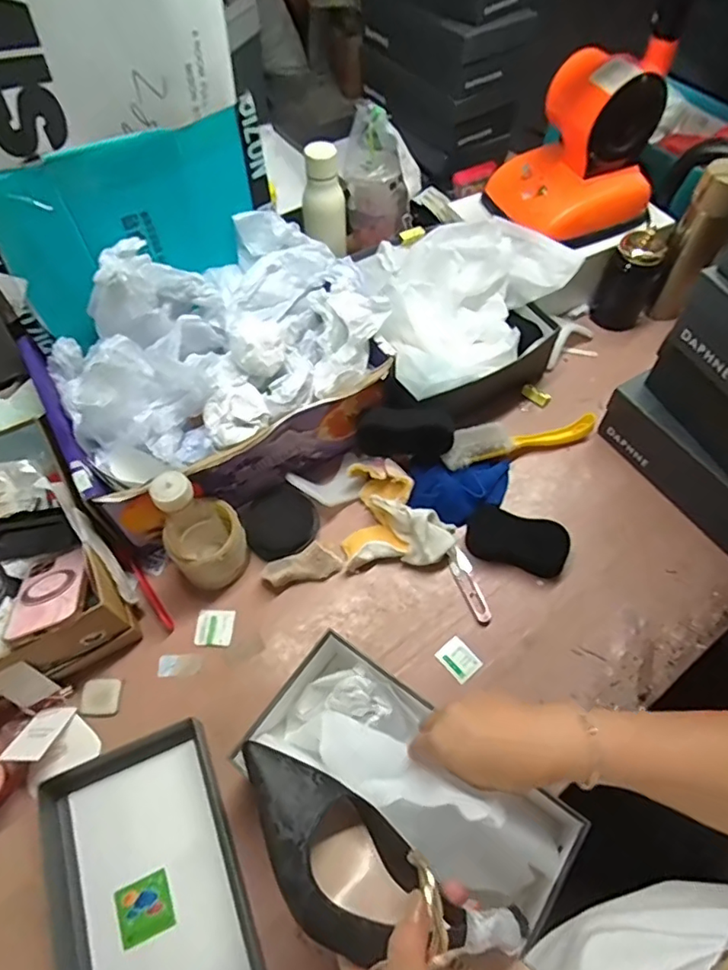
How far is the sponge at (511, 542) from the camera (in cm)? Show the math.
Endpoints: (466, 525), (568, 556)
Actual span ≈ 13.6 cm
Span in pixels = √((568 - 466)² + (556 - 525)²) = 107 px
Focal length ≈ 570 px
Depth = focal length · actual span / span in pixels = 570 · 13.6 / 107 = 72.4 cm
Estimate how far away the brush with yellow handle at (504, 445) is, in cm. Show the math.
Endpoints: (443, 456), (596, 425)
Actual span ≈ 21.8 cm
Span in pixels = √((596 - 443)² + (456 - 425)²) = 156 px
Depth = focal length · actual span / span in pixels = 570 · 21.8 / 156 = 79.7 cm
